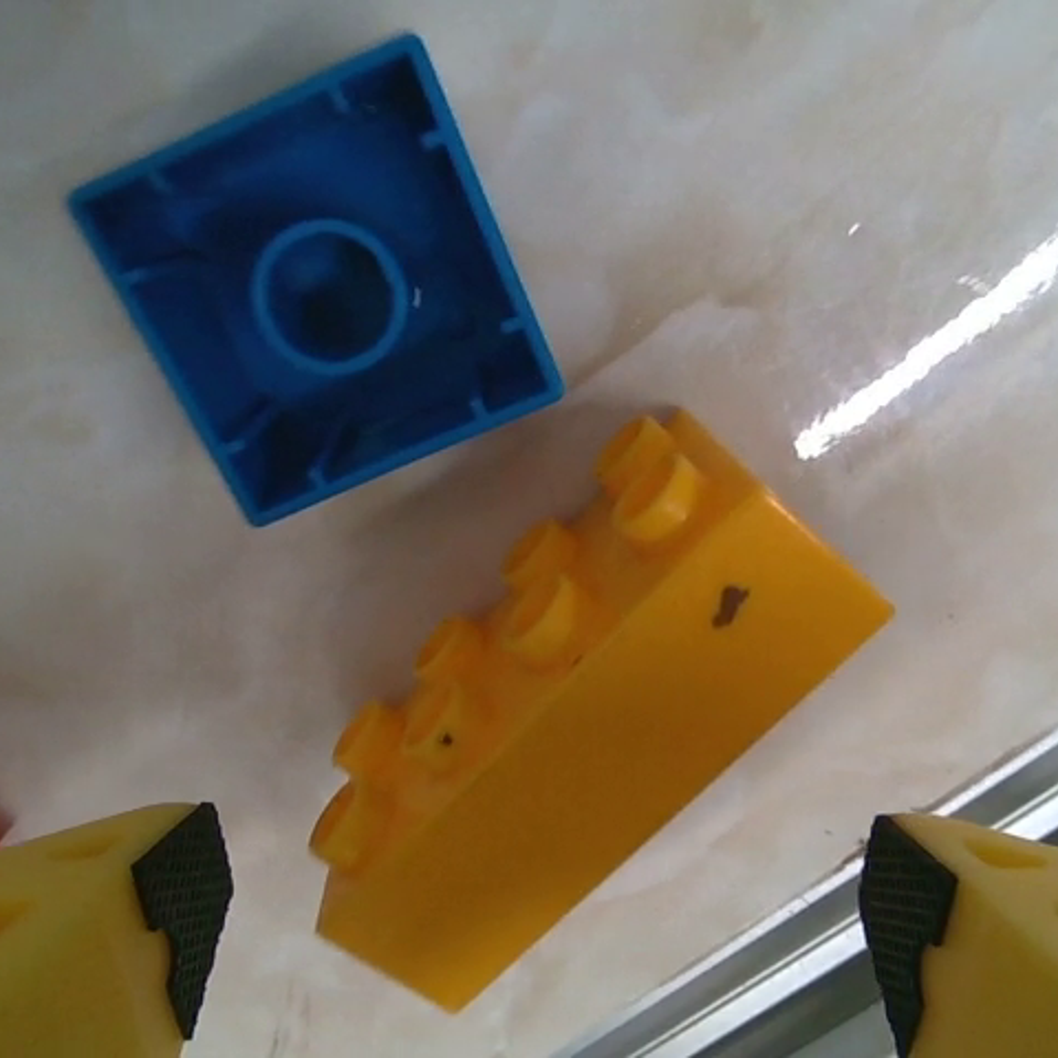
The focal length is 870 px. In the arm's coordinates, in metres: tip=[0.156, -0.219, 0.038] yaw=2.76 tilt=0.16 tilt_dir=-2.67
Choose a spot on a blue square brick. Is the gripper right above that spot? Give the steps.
Blue square brick: pixel (316, 309)
Where the gripper would land: (546, 852)
Offset right in the picture ~ -0.022 m
Offset up in the picture ~ 0.056 m
Picture right, in the arm's axes = (cos(yaw), sin(yaw)) = (cos(2.76), sin(2.76)) = (-0.928, 0.372)
Picture up, in the arm's axes = (-sin(yaw), cos(yaw)) = (-0.372, -0.928)
Move = offset right * picture right + offset up * picture up = -0.022 * (-0.928, 0.372) + 0.056 * (-0.372, -0.928) = (0.000, -0.060) m
Target = tip + move = (0.156, -0.219) + (0.000, -0.060) = (0.156, -0.279) m
Distance to move = sqrt(0.000**2 + (-0.060)**2) = 0.060 m
Lined up (within 0.02 m)? 0.060 >= 0.02, so no
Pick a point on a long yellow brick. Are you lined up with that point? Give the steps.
Long yellow brick: pixel (598, 706)
Where the gripper would land: (546, 852)
Offset right in the picture ~ 0.004 m
Offset up in the picture ~ 0.022 m
Picture right, in the arm's axes = (cos(yaw), sin(yaw)) = (cos(2.76), sin(2.76)) = (-0.928, 0.372)
Picture up, in the arm's axes = (-sin(yaw), cos(yaw)) = (-0.372, -0.928)
Move = offset right * picture right + offset up * picture up = 0.004 * (-0.928, 0.372) + 0.022 * (-0.372, -0.928) = (-0.012, -0.019) m
Target = tip + move = (0.156, -0.219) + (-0.012, -0.019) = (0.144, -0.238) m
Distance to move = sqrt((-0.012)**2 + (-0.019)**2) = 0.022 m
Lined up (within 0.02 m)? 0.022 >= 0.02, so no
